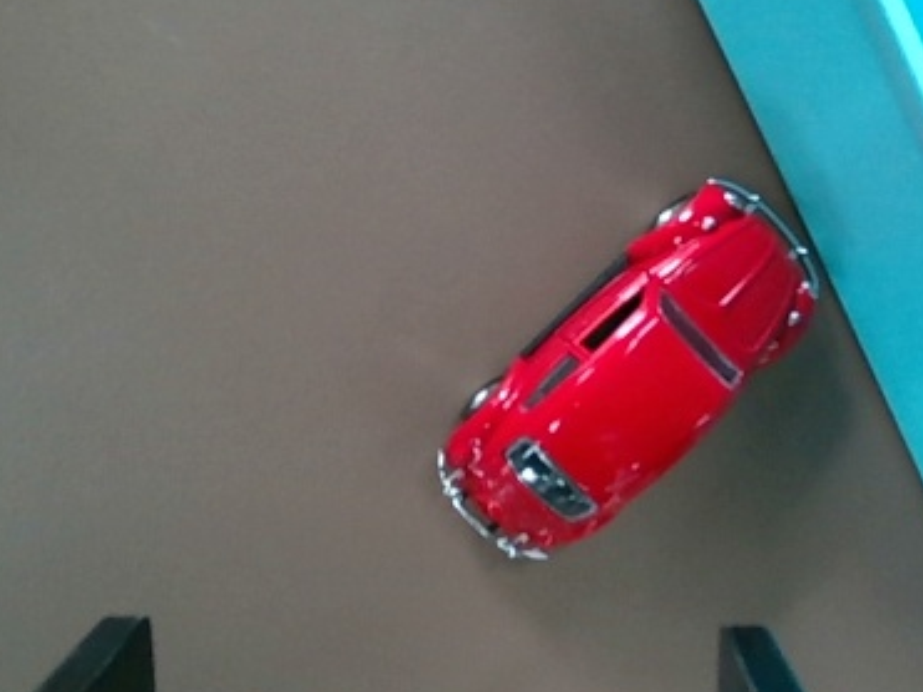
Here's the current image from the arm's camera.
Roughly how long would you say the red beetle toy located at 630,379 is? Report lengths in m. About 0.102 m.
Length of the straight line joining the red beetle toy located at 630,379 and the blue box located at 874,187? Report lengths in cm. About 6.5 cm.
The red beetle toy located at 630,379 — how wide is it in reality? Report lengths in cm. About 4.2 cm.
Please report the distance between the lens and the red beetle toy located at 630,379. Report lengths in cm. About 21.4 cm.
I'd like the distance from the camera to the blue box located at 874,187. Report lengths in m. About 0.187 m.
